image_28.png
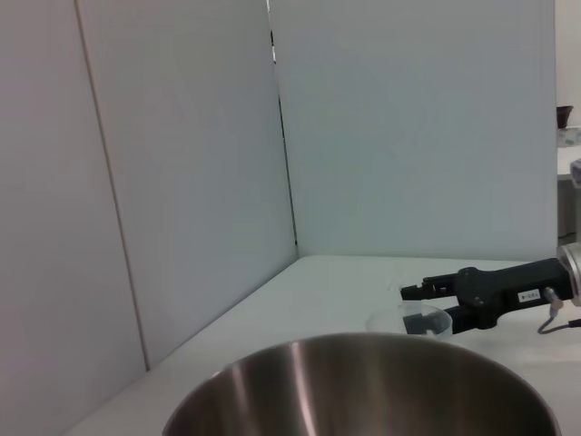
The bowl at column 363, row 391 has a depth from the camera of 41.3 cm.
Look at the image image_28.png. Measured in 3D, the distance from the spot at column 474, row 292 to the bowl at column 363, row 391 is 14.7 cm.
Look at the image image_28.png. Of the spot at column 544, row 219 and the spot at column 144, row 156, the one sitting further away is the spot at column 544, row 219.
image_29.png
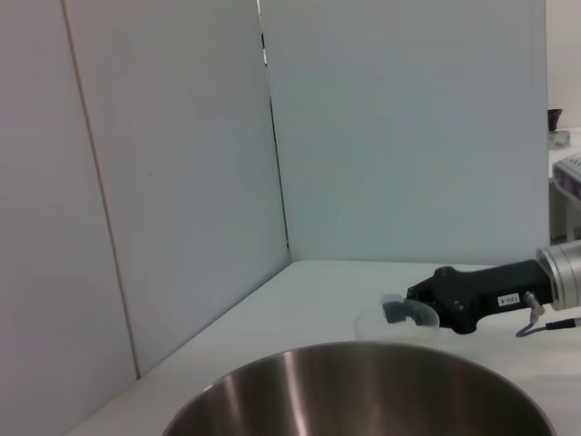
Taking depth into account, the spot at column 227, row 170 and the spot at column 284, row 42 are 23.3 cm apart.
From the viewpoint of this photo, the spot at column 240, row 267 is 78.8 cm away.
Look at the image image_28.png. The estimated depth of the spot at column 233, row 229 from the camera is 75.8 cm.
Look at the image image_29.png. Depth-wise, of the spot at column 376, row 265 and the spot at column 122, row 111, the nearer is the spot at column 122, row 111.
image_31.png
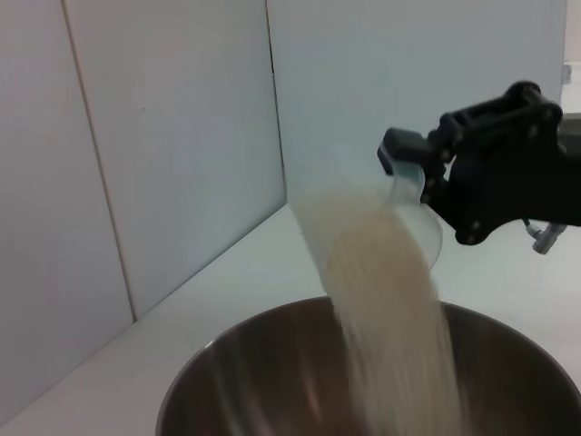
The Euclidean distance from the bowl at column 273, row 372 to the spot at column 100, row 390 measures 17.9 cm.
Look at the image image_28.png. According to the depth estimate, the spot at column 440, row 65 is 76.2 cm from the camera.
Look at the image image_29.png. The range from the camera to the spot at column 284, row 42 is 84.1 cm.
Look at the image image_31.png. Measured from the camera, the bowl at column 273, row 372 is 38.2 cm away.
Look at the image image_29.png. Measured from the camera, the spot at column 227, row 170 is 75.8 cm away.
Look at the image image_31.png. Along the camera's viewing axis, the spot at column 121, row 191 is 54.8 cm out.
